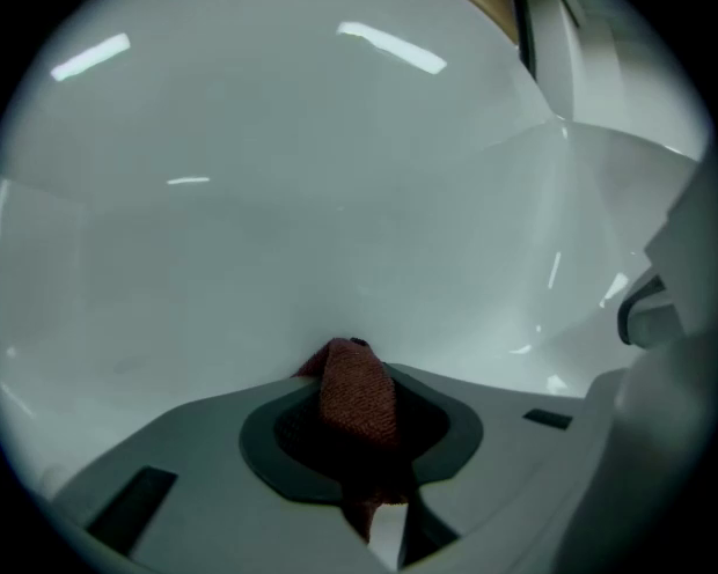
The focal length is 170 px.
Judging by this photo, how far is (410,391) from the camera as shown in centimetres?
6.8

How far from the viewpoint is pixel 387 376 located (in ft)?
0.270

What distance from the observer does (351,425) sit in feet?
0.203

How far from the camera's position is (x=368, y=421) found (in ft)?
0.208

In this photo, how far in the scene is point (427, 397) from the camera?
61 millimetres

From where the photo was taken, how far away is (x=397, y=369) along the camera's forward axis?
0.289 ft

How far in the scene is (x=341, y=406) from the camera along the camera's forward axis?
0.218 ft
